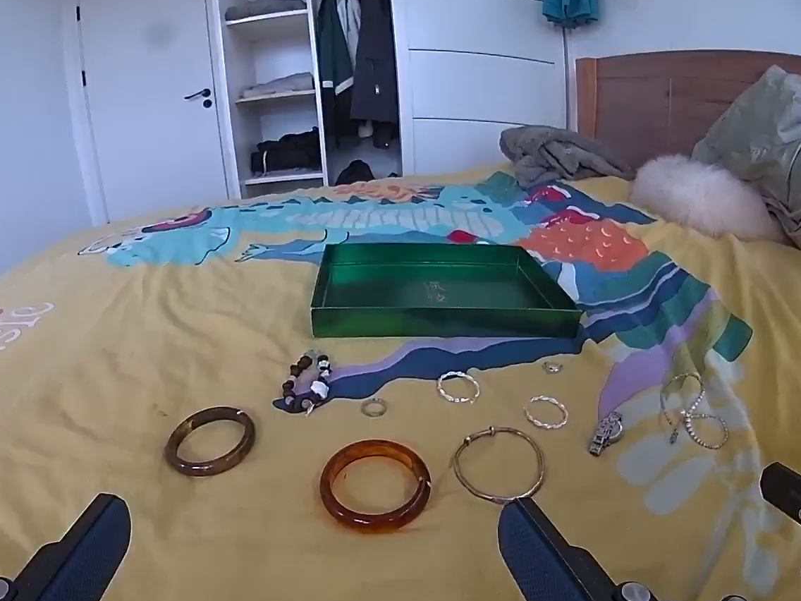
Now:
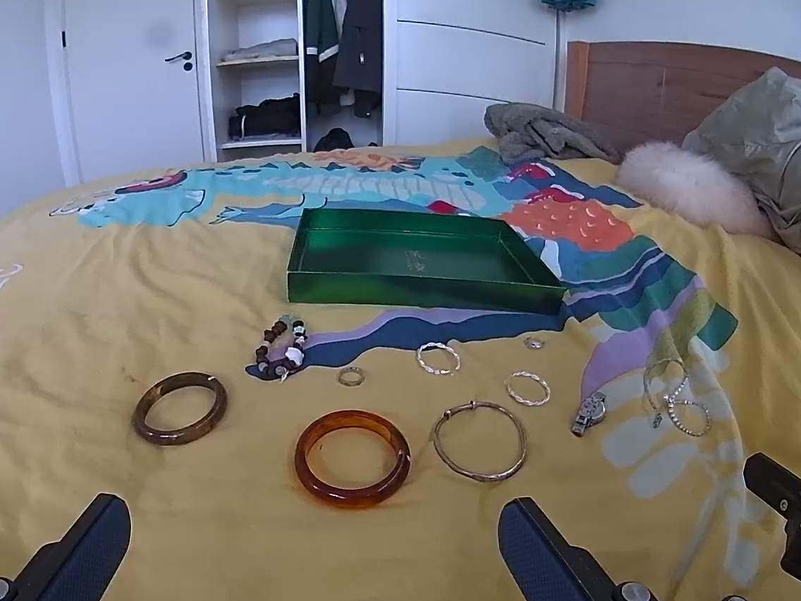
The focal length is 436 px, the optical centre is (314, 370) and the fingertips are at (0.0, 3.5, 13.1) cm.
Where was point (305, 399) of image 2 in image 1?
[330, 430]
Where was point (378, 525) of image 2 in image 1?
[399, 548]
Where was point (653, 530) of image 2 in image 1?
[667, 544]
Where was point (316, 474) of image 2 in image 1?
[341, 501]
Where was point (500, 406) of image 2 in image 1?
[519, 430]
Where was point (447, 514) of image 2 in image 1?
[466, 537]
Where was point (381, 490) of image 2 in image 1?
[402, 515]
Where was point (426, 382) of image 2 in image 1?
[446, 410]
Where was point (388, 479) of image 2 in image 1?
[410, 504]
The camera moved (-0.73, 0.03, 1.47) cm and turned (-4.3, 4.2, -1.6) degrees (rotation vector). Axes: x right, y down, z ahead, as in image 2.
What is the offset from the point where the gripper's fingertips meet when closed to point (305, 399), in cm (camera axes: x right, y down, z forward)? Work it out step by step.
Match in image 1: (330, 430)
Lens distortion: small
Without the rotation = (330, 430) rotated by (4.3, -4.2, 1.6) degrees = (297, 397)
Parallax in x = 297 - 305 = -8 px, too small to triangulate
Depth by eye ~ 33.6 cm
Right of the camera = (x - centre x) * depth / focal length = (305 - 314) * 33.6 / 436 = -0.7 cm
Down from the camera = (y - centre y) * depth / focal length = (399 - 370) * 33.6 / 436 = 2.2 cm
Offset = (right, down, depth) - fingertips = (-0.7, 2.2, 33.6) - (0.0, 3.5, 13.1) = (-0.7, -1.3, 20.5) cm
Is that point where the fingertips would close? no
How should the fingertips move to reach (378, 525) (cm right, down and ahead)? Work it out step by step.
Match in image 1: (399, 548)
Lens distortion: too large to triangulate
Depth by eye ~ 24.3 cm
Right of the camera ~ 3.8 cm
Down from the camera ~ 9.1 cm
Offset = (right, down, depth) - fingertips = (3.8, 9.1, 24.3) - (0.0, 3.5, 13.1) = (3.8, 5.6, 11.2) cm
Is that point where the fingertips would close? no
